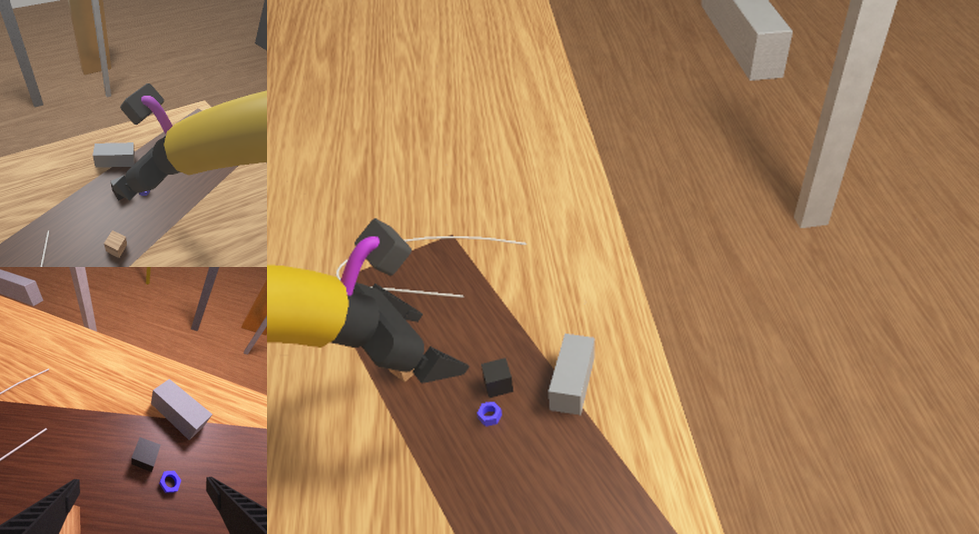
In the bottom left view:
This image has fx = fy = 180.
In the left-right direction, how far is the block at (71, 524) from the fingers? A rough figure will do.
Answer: Left 81 mm.
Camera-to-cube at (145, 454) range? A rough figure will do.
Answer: 248 mm.
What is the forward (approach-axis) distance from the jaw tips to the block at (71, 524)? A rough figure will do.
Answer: 54 mm.
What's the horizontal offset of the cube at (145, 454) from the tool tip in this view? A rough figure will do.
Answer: Right 4 mm.
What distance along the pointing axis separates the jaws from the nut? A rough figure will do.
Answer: 105 mm.
